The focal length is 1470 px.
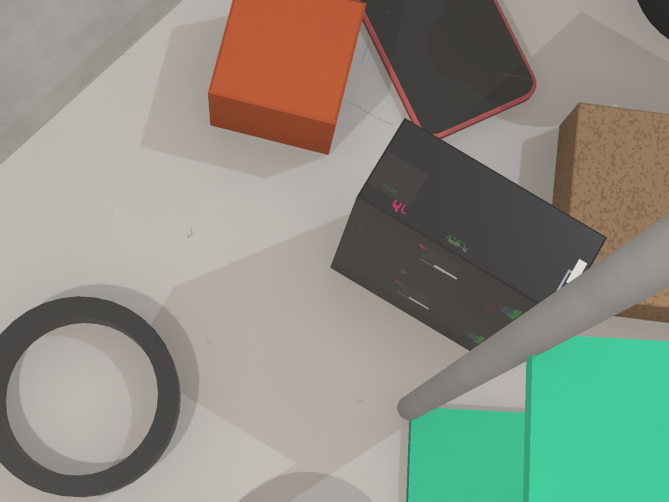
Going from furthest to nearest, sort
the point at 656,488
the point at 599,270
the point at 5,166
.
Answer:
the point at 5,166
the point at 656,488
the point at 599,270

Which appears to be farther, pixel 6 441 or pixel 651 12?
pixel 651 12

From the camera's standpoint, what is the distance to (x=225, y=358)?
736 mm

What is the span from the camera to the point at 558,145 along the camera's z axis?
30.05 inches

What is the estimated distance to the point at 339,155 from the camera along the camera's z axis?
758 mm

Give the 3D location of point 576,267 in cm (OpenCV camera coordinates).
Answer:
(9.5, 0.6, 57.8)

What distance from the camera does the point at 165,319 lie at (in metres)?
0.74

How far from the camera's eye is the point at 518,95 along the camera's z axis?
761 millimetres

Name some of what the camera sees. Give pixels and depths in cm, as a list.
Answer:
- box [457,240]: 57.6 cm

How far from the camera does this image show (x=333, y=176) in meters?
0.76

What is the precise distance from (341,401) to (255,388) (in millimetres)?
44

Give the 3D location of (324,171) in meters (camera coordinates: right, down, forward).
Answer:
(-0.005, -0.041, 0.756)

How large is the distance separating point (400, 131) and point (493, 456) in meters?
0.21

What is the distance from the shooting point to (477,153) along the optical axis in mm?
763

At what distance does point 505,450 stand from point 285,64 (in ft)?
0.72

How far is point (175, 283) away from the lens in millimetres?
741

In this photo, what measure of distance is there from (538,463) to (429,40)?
1.251 feet

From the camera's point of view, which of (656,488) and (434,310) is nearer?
(656,488)
